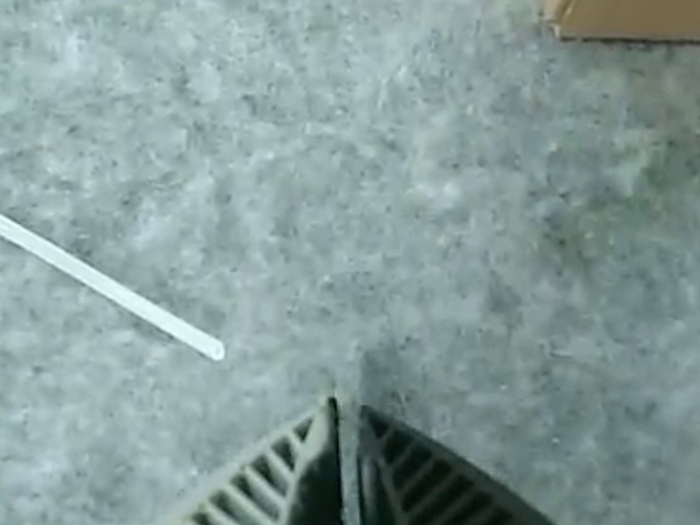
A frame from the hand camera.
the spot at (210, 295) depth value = 16.0 centimetres
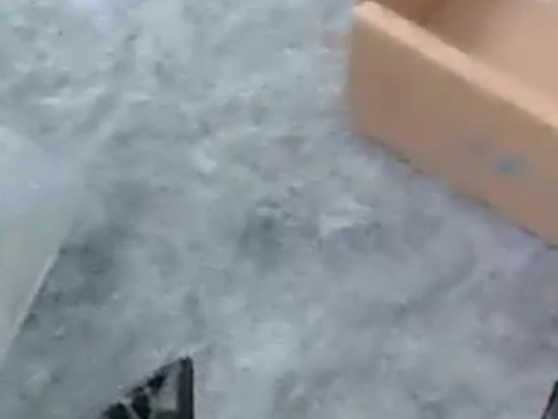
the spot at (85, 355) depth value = 21.9 centimetres
